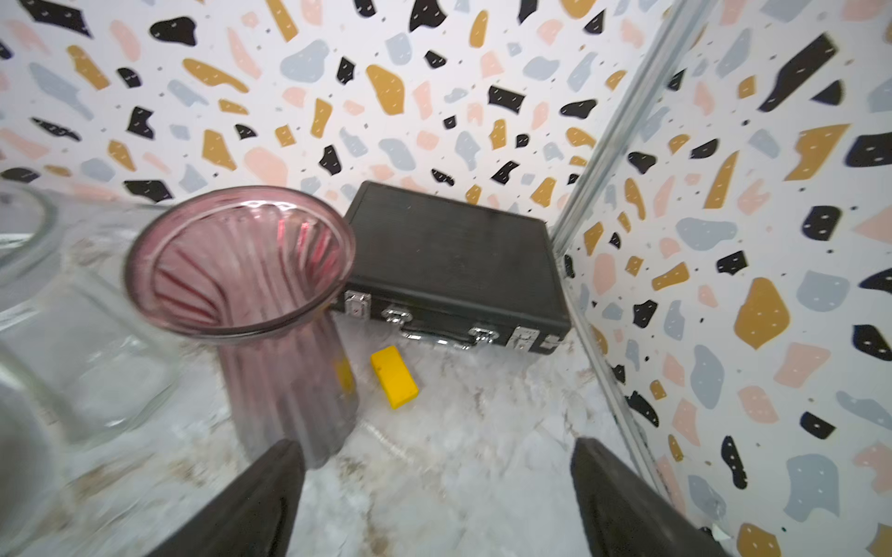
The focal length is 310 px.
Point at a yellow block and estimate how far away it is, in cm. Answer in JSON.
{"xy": [401, 389], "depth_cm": 32.6}
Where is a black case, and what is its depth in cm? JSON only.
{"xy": [453, 265], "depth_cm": 38.2}
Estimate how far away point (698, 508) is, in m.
0.341
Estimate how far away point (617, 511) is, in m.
0.073
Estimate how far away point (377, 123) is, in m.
0.434
